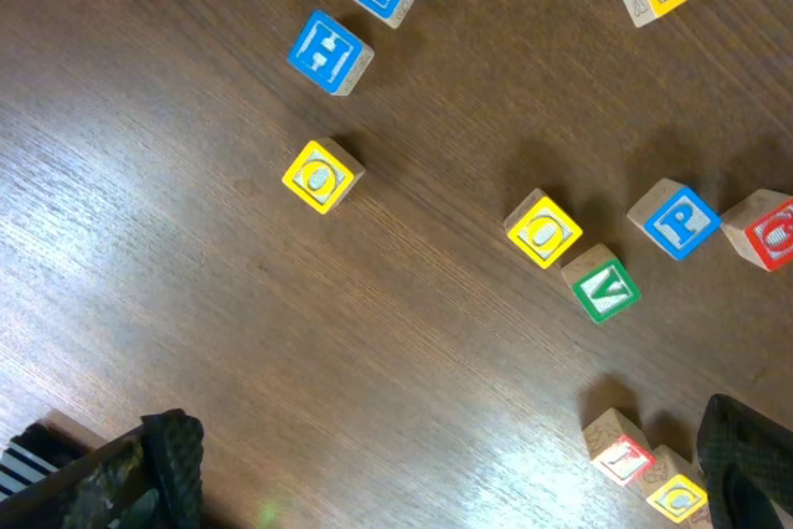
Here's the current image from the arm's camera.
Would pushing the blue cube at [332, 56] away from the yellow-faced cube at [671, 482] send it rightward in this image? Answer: No.
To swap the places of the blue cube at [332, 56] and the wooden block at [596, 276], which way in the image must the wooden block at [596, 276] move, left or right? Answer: Left.
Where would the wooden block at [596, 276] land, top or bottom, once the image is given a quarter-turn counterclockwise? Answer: Top.
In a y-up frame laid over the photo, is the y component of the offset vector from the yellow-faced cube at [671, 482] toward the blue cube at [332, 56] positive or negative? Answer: Positive.
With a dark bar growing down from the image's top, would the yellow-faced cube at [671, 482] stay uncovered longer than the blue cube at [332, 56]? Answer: Yes.
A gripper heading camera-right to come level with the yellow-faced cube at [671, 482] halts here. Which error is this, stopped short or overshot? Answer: Stopped short.
